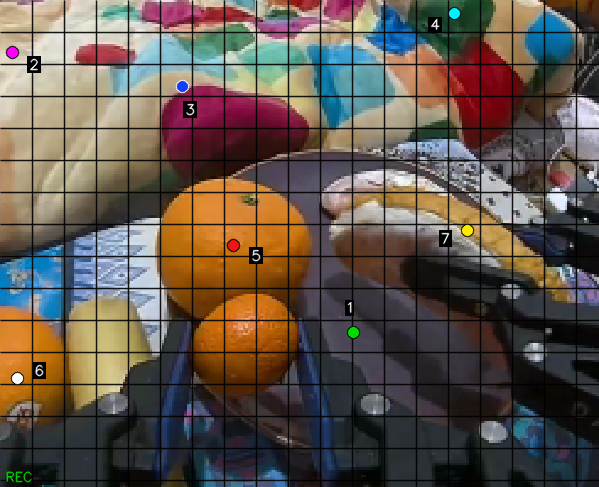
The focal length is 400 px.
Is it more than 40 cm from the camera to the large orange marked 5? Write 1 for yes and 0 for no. 0
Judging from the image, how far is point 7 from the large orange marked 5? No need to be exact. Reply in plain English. The vector from point 7 to the large orange marked 5 has a length of 9 cm.
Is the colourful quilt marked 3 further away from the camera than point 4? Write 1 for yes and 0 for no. 0
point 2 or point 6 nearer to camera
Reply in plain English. Comparing how far point 2 and point 6 are from the camera, the nearer is point 6.
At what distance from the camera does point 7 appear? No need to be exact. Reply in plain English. From the look of it, point 7 is 14 cm from the camera.
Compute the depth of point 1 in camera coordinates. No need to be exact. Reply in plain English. The depth at point 1 is 19 cm.
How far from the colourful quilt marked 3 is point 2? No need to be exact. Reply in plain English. The estimated distance from the colourful quilt marked 3 to point 2 is 36 cm.
